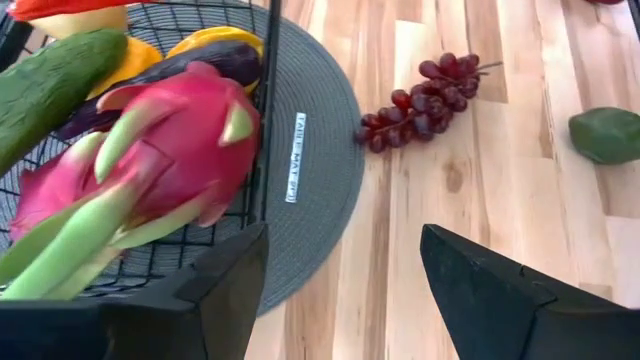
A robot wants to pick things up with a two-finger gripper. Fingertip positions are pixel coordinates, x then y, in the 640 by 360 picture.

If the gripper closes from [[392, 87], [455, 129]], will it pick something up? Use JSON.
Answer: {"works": true}

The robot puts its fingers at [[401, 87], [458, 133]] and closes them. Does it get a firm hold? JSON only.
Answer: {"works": true}

